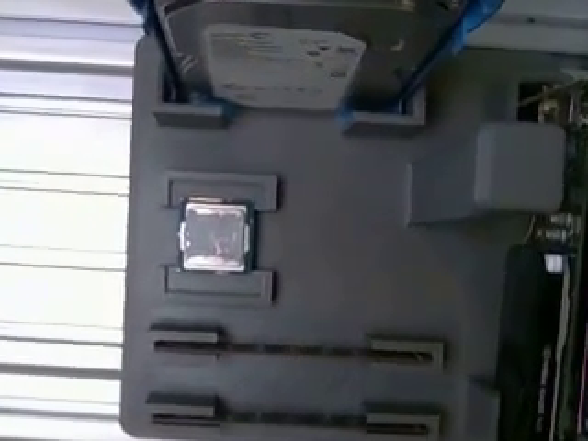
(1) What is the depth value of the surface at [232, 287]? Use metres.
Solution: About 0.358 metres.
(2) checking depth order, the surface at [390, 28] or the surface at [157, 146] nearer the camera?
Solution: The surface at [390, 28].
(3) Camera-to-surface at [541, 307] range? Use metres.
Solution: About 0.308 metres.
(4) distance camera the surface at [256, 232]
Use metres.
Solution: About 0.368 metres.
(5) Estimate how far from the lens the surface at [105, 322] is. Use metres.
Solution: About 0.370 metres.
